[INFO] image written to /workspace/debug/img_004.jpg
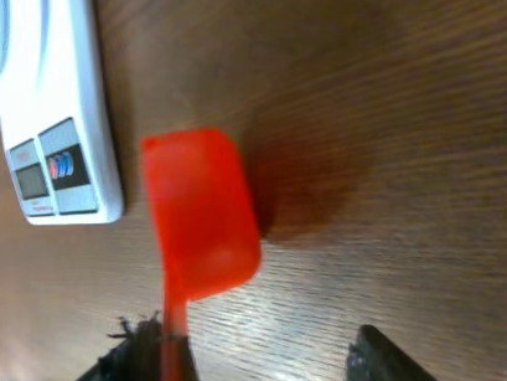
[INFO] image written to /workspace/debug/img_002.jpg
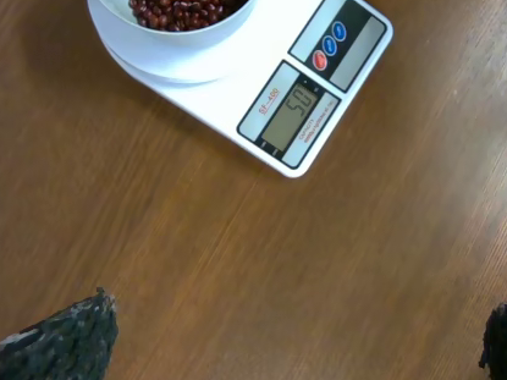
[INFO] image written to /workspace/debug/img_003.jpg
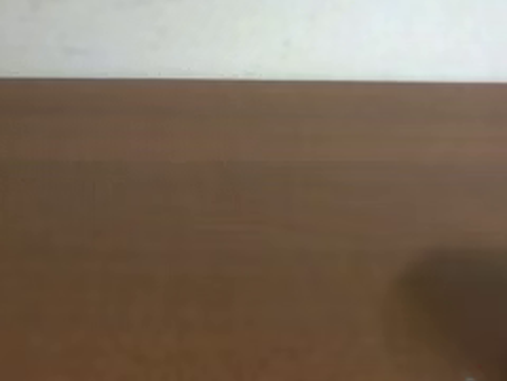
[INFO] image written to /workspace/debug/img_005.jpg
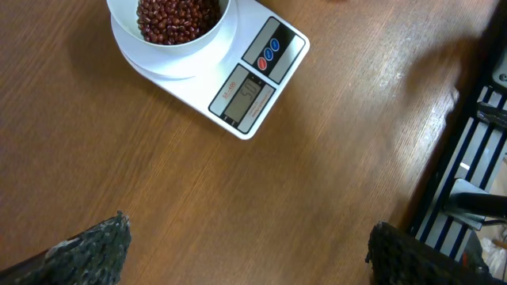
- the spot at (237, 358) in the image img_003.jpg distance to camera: 341 millimeters
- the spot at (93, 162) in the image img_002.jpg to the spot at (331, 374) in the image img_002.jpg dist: 251 millimeters
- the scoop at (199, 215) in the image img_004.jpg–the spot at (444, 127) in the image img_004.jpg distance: 75 millimeters
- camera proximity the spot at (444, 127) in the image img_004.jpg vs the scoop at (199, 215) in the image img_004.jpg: the spot at (444, 127) in the image img_004.jpg
